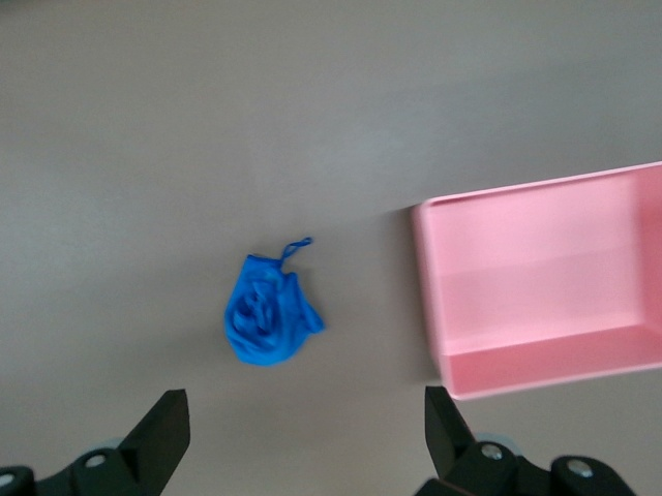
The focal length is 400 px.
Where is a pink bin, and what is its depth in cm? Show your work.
Position in the image: (541, 273)
Edge pixels: (534, 183), (566, 382)
Apparent span = sqrt((566 - 534)^2 + (382 - 183)^2) = 202 px
Physical span ≈ 25.6 cm
Distance from the camera = focal length * physical span / apparent span = 400 * 25.6 / 202 = 50.7 cm
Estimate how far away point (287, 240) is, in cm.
54.4
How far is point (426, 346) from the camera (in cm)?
56.5
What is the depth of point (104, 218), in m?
0.53
